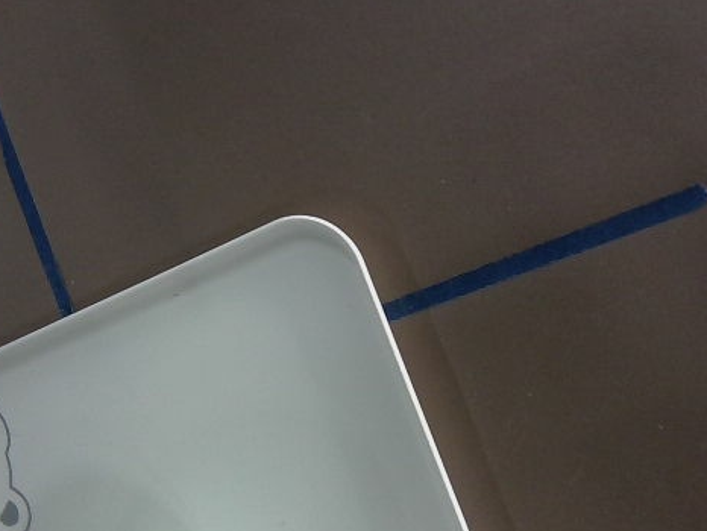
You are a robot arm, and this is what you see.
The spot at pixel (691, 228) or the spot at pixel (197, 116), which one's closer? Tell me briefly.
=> The closer one is the spot at pixel (691, 228).
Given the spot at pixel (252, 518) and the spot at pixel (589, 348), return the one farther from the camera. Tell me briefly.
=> The spot at pixel (252, 518) is more distant.
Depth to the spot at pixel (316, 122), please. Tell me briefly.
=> That's 13.7in.
